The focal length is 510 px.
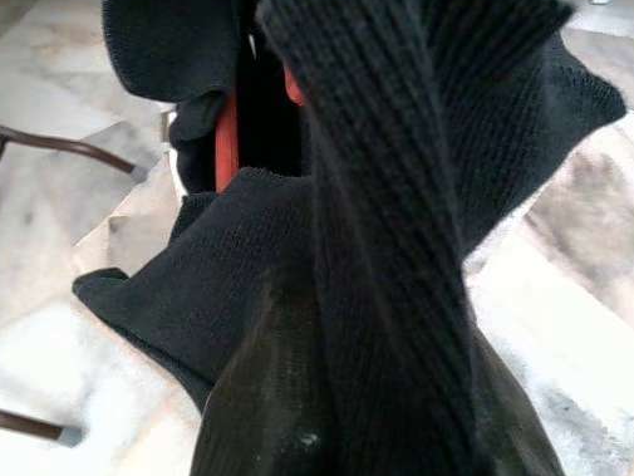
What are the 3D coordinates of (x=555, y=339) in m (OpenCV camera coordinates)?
(0.352, 0.150, 0.740)

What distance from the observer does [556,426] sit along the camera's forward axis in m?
0.673

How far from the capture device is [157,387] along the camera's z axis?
27.59 inches

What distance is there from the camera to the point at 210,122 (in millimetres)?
157

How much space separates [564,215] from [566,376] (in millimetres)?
288

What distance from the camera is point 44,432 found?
24.71 inches

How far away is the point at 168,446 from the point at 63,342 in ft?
0.763

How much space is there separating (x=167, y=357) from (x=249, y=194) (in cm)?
3.9

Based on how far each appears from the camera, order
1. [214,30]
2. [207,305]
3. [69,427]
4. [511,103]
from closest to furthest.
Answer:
[511,103]
[207,305]
[214,30]
[69,427]

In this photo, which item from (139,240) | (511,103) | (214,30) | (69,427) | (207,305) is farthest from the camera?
(139,240)

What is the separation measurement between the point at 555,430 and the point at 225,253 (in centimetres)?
70.5

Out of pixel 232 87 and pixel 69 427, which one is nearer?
pixel 232 87

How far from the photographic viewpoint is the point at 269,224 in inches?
4.13

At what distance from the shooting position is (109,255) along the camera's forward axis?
2.698 ft

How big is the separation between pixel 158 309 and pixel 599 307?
81.4cm

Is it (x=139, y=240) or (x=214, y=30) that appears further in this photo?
(x=139, y=240)

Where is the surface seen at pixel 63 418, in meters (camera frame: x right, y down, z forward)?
(-0.345, 0.246, 0.678)

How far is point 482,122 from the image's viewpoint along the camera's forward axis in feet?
0.210

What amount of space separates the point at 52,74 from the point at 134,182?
374 mm

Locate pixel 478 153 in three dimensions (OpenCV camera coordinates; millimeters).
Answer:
(21, -11, 65)

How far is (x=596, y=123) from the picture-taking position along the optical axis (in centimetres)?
8.9

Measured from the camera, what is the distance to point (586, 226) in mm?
849
